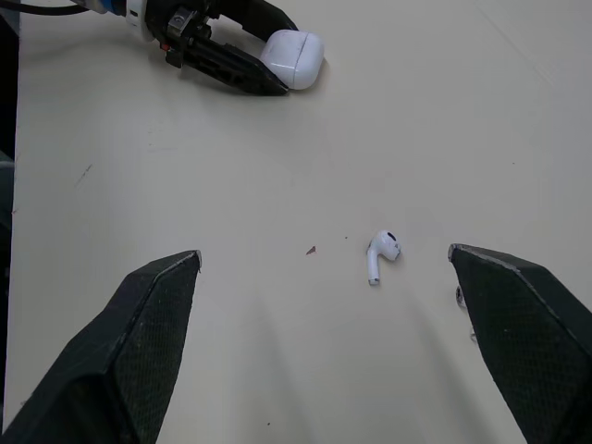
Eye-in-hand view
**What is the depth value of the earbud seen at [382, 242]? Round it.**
about 20 centimeters

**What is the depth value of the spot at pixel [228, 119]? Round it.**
about 26 centimeters

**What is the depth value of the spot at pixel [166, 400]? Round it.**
about 8 centimeters

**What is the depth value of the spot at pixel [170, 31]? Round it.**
about 25 centimeters

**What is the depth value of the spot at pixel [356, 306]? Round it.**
about 19 centimeters

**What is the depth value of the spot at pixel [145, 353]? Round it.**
about 7 centimeters

